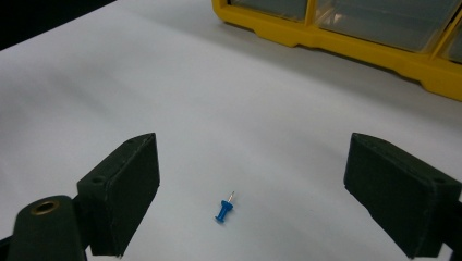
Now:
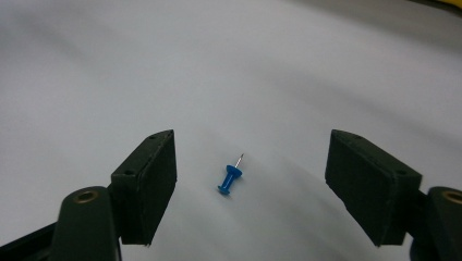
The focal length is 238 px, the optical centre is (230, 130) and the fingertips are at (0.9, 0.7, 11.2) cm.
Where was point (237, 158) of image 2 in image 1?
[229, 195]
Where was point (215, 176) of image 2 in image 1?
[212, 209]
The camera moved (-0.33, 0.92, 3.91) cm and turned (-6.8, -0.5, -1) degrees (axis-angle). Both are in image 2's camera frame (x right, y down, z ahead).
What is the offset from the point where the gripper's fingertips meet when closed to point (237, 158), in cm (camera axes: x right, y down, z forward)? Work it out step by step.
Match in image 1: (229, 195)
Lens distortion: small
Corrected for the turn = (229, 195) rotated by (6.8, 0.5, 1) degrees = (230, 165)
Parallax in x = 230 - 237 = -7 px, too small to triangulate
Depth: about 13.0 cm
Right of the camera = (x - centre x) * depth / focal length = (237 - 230) * 13.0 / 238 = 0.4 cm
Down from the camera = (y - centre y) * depth / focal length = (158 - 130) * 13.0 / 238 = 1.5 cm
From the fingertips = (right, down, depth) - fingertips = (0.4, 1.5, 13.0) - (0.9, 0.7, 11.2) = (-0.5, 0.8, 1.8) cm
Would closing now pinch that exact spot? maybe
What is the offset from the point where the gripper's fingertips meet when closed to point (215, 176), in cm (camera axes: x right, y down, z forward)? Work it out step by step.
Match in image 1: (212, 209)
Lens distortion: small
Corrected for the turn = (212, 209) rotated by (6.8, 0.5, 1) degrees = (214, 178)
Parallax in y = 178 - 176 = 2 px, too small to triangulate
Depth: about 12.6 cm
Right of the camera = (x - centre x) * depth / focal length = (215 - 230) * 12.6 / 238 = -0.8 cm
Down from the camera = (y - centre y) * depth / focal length = (176 - 130) * 12.6 / 238 = 2.4 cm
From the fingertips = (right, down, depth) - fingertips = (-0.8, 2.4, 12.6) - (0.9, 0.7, 11.2) = (-1.7, 1.7, 1.4) cm
Would closing now pinch that exact spot? no
